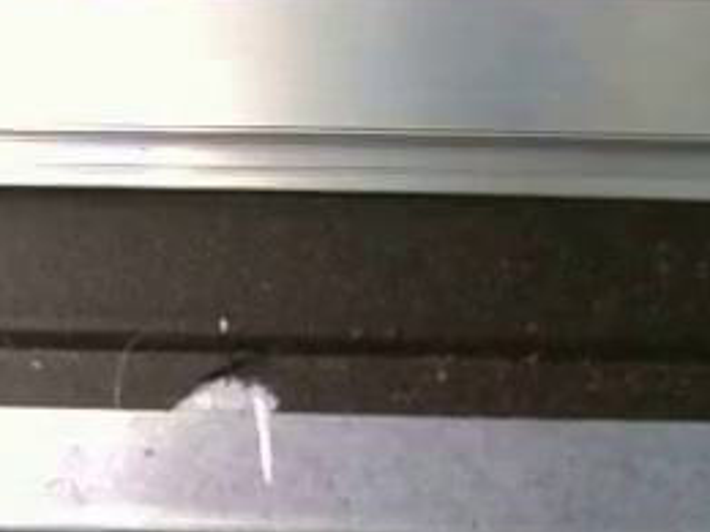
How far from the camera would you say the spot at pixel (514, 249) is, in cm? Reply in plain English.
The camera sees the spot at pixel (514, 249) at a depth of 5.8 cm.
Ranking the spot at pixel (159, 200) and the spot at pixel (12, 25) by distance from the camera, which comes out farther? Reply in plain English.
Of the spot at pixel (159, 200) and the spot at pixel (12, 25), the one farther from the camera is the spot at pixel (12, 25).
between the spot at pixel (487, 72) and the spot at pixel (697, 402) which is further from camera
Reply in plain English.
In terms of distance to the camera, between the spot at pixel (487, 72) and the spot at pixel (697, 402) the larger belongs to the spot at pixel (487, 72).
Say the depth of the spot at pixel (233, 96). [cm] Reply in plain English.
Relative to the camera, the spot at pixel (233, 96) sits at a depth of 24.1 cm.
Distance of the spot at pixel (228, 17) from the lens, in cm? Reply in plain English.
In camera coordinates, the spot at pixel (228, 17) has a depth of 24.4 cm.
